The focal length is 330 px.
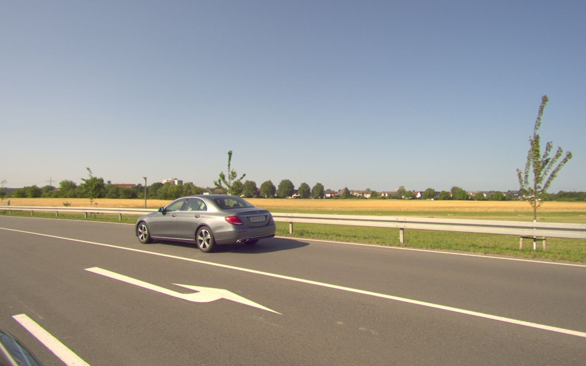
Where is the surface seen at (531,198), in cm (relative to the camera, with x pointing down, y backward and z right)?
(51, -1119, 789)

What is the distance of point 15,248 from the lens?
9.88 m

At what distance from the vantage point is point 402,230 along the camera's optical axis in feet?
30.7

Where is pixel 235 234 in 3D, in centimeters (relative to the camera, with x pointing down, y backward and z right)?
(118, -772, -136)

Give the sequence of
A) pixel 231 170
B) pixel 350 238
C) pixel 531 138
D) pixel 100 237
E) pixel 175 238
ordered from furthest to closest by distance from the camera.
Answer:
pixel 231 170 → pixel 100 237 → pixel 531 138 → pixel 350 238 → pixel 175 238

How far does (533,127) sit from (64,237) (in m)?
17.1

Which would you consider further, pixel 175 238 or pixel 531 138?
pixel 531 138

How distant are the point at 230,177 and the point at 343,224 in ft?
35.6

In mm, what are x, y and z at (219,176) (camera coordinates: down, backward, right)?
(-381, -19466, -4327)

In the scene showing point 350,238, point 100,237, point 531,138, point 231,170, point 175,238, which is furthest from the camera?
point 231,170

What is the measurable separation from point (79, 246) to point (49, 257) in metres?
1.91

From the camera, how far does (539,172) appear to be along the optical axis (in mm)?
10865

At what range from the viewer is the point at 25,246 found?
10.1m

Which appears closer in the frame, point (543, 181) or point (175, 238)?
point (175, 238)

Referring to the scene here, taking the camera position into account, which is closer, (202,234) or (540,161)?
(202,234)

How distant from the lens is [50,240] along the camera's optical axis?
11.5 meters

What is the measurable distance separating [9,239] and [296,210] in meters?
11.2

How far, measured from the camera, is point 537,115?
1108cm

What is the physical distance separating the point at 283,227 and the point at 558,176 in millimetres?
8848

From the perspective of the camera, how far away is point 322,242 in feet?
32.6

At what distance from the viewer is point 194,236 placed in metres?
8.65

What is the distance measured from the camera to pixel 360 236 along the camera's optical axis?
11.4m

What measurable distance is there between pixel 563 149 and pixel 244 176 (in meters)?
15.1
